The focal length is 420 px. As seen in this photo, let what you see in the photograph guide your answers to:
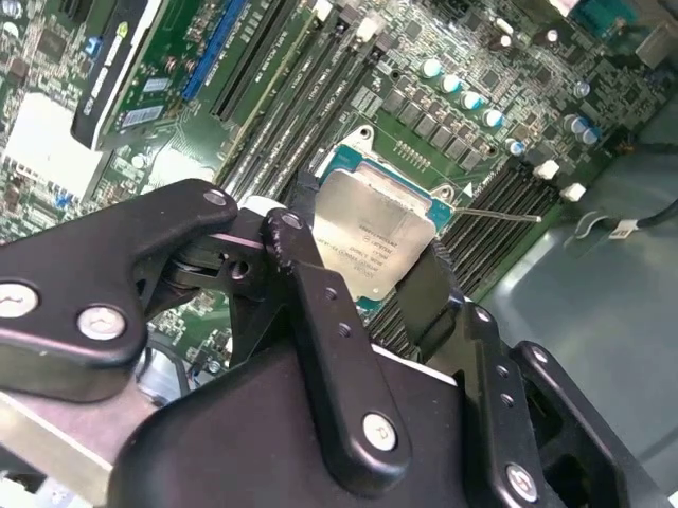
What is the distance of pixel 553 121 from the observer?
0.733 ft

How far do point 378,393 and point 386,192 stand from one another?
0.085 m

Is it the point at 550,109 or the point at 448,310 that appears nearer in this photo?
the point at 448,310

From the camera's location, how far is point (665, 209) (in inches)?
7.25

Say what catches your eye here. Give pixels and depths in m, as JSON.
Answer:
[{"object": "cpu", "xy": [384, 236], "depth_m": 0.148}]

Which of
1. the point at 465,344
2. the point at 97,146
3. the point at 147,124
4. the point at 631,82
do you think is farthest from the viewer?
the point at 631,82

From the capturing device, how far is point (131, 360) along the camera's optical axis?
61mm

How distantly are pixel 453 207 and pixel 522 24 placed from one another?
0.097 meters

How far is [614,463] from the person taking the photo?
0.289ft

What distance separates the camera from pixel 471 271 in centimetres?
25.6

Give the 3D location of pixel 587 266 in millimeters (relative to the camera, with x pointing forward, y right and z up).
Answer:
(212, 127, -8)

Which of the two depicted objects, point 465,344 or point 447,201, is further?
point 447,201

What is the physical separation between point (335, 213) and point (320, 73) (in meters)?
0.105

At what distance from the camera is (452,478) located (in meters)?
0.071

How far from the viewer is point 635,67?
8.27 inches

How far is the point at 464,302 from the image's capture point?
131mm

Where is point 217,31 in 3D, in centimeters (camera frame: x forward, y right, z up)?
(20.0, -5.7, 10.5)

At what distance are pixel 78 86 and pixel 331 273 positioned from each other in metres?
0.206
